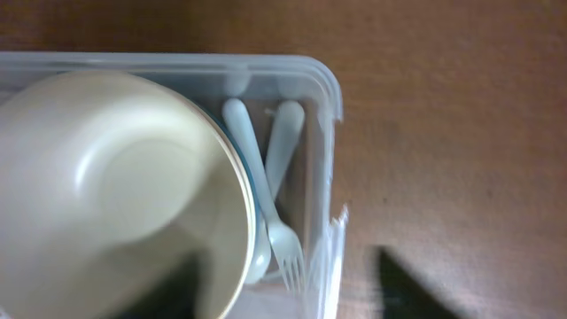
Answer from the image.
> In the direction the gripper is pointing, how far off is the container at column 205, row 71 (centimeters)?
I'd say 7.8 cm.
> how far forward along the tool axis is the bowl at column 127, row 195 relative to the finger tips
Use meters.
Estimated 0.116 m.
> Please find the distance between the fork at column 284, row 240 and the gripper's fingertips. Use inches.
Approximately 5.8 in.
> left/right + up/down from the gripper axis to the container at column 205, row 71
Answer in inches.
Shift 1.5 in to the left and 2.0 in up.
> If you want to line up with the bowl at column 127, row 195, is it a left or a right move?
It's left for the bowl at column 127, row 195.
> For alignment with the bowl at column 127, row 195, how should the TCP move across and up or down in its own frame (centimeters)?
In the gripper's frame, pointing the fingers straight at the bowl at column 127, row 195 calls for a shift of 11.9 cm to the left and 4.6 cm down.
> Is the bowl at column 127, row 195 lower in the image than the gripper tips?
No.
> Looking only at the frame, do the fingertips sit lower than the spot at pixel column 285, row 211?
Yes.
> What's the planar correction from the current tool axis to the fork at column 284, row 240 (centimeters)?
To line the gripper up with the fork at column 284, row 240 in its own frame, it should move 0.3 cm to the right and 8.9 cm down.
